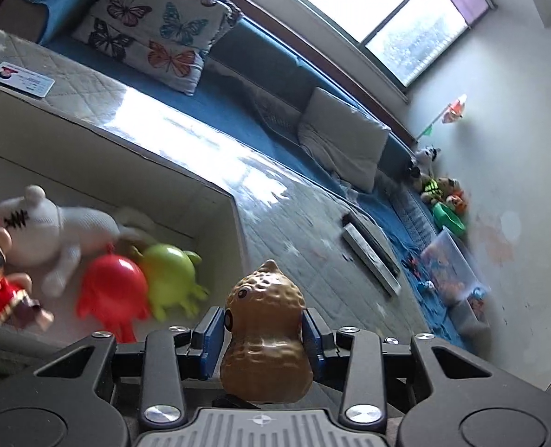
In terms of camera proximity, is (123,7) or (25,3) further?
(123,7)

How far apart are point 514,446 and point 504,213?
2.34 metres

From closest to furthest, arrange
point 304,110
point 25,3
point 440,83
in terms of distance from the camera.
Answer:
point 25,3 < point 304,110 < point 440,83

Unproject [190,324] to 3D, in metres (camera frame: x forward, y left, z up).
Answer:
(0.277, 0.072, -0.086)

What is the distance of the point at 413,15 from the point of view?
2.42m

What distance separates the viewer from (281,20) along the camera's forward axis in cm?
215.2

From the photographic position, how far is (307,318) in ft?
0.44

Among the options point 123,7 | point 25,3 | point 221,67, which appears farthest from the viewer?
point 221,67

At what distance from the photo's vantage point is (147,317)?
0.814 feet

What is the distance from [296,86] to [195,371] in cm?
195.4

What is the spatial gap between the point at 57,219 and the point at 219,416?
20.3 cm

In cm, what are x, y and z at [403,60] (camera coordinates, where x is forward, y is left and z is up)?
(272.9, -116.7, 148.0)

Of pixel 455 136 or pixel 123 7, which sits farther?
pixel 455 136

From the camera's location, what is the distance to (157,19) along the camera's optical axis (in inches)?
48.03

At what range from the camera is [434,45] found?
263.7 cm

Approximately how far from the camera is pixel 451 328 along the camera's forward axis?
64.16 inches

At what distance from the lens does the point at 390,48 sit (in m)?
2.63

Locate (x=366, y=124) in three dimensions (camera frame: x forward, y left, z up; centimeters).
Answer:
(197.4, -54.9, 59.4)

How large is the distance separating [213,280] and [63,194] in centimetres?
16.0

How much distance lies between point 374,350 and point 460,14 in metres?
3.45

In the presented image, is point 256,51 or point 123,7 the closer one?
point 123,7

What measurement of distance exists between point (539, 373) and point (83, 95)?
221.5 cm

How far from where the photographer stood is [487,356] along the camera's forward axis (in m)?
1.66
